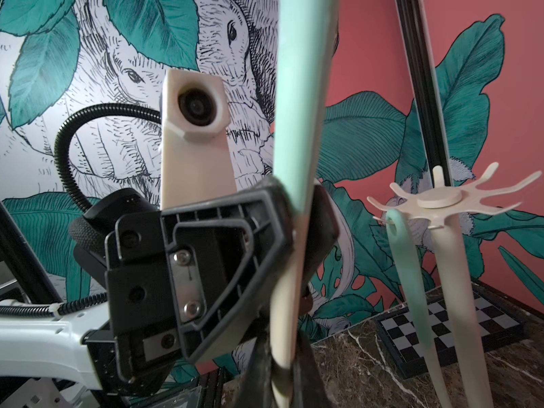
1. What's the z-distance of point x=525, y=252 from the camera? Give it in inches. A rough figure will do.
That's 18 in.
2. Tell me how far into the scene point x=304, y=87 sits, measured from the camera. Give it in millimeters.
Somewhere near 48 mm.
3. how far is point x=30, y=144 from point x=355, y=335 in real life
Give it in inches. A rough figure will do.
It's about 33 in.
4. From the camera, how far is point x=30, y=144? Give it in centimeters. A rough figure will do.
51 cm, roughly.
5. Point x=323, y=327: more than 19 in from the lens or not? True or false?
true
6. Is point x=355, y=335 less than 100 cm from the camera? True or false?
true
